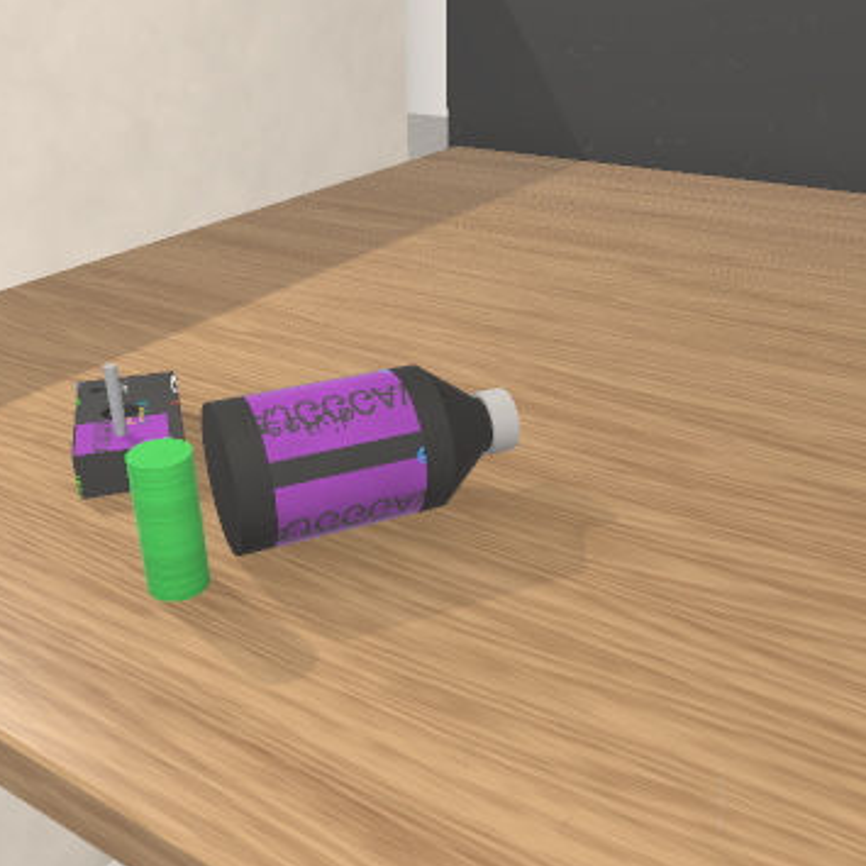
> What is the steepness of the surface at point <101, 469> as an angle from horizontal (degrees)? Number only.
90
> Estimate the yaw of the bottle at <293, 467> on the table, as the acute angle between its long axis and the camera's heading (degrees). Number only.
67
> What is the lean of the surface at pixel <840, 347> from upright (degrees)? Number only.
90
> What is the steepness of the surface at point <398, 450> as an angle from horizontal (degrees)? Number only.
67
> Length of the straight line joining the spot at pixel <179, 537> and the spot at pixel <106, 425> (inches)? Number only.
5
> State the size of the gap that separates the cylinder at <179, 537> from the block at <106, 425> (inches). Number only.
3
